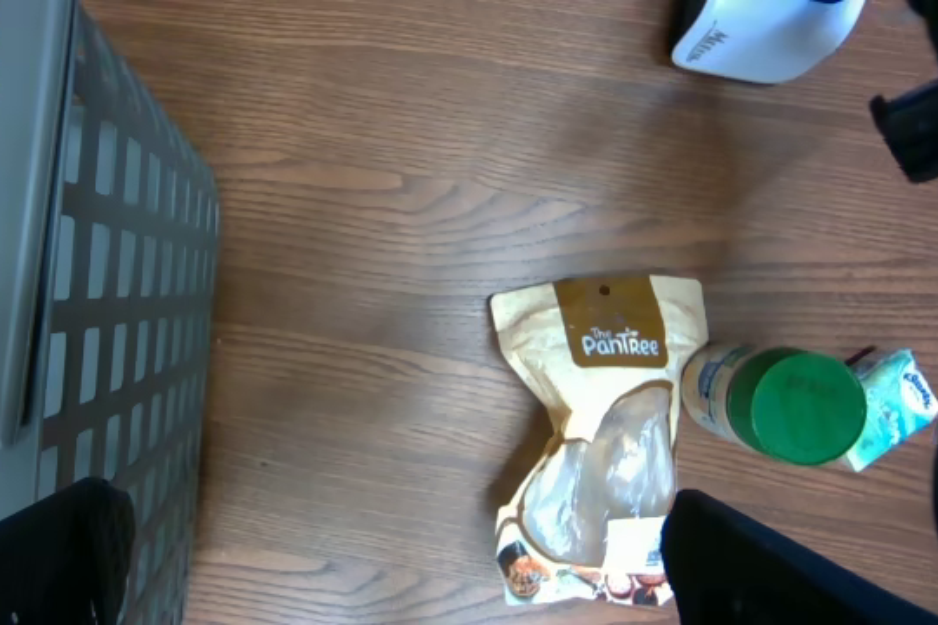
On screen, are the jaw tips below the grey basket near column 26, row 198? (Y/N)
Y.

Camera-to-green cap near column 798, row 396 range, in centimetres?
Around 32.0 cm.

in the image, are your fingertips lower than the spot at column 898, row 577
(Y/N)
N.

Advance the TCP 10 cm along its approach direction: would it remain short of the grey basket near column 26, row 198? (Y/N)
N.

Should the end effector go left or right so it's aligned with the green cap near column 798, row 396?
Right.

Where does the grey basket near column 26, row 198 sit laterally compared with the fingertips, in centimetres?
Left 8.4 cm.

